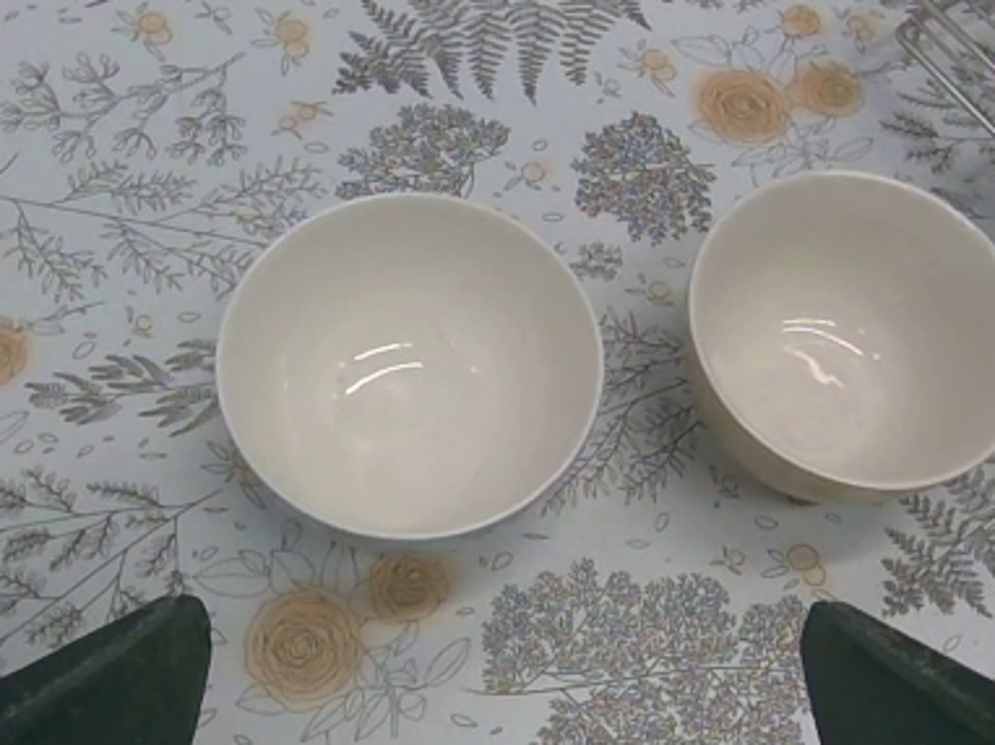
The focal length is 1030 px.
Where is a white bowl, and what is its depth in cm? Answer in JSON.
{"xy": [410, 350], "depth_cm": 35.6}
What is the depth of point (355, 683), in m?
0.34
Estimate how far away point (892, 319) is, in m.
0.38
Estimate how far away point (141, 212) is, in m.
0.40
